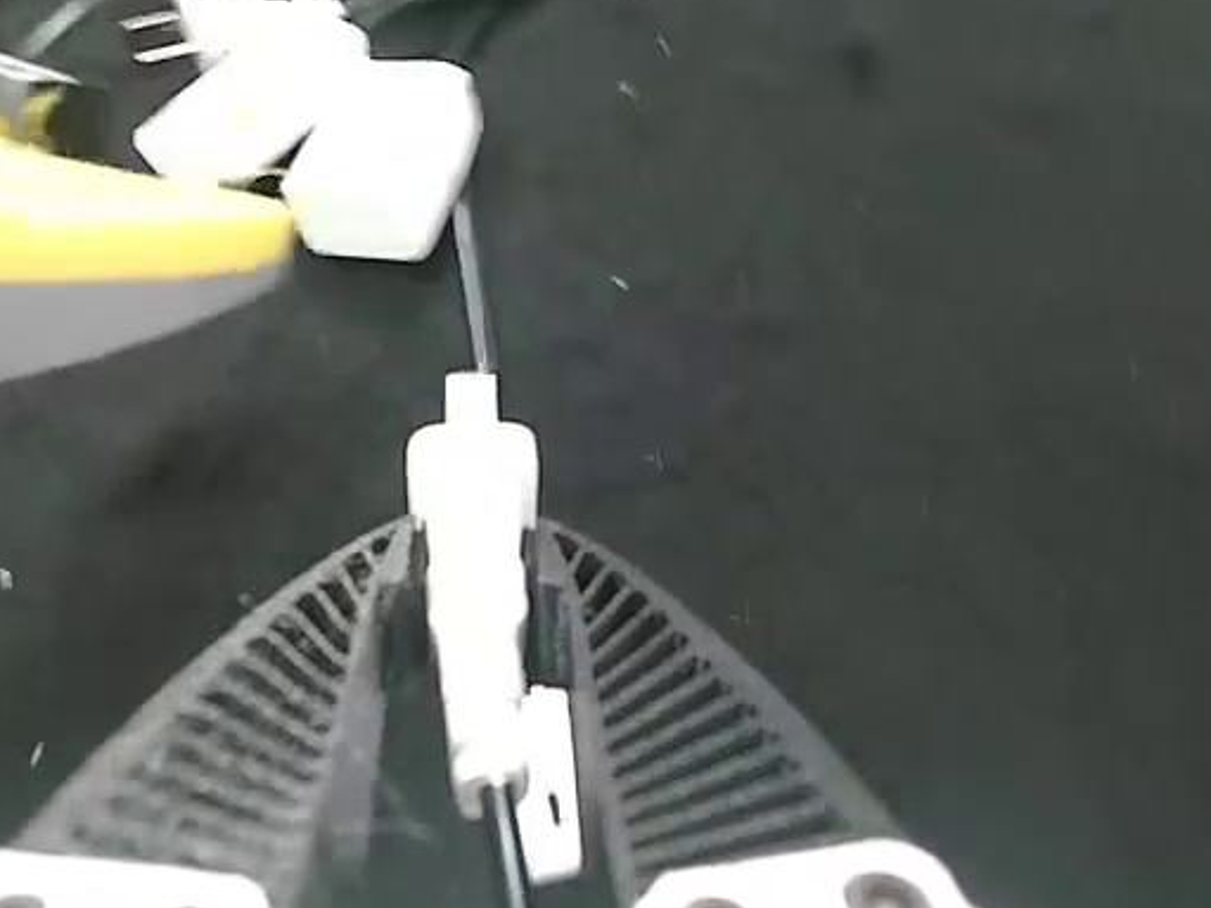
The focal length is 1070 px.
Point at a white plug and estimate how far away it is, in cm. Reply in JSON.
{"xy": [373, 188], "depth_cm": 23.1}
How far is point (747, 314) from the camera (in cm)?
24.4
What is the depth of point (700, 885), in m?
0.07
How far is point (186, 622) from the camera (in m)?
0.20
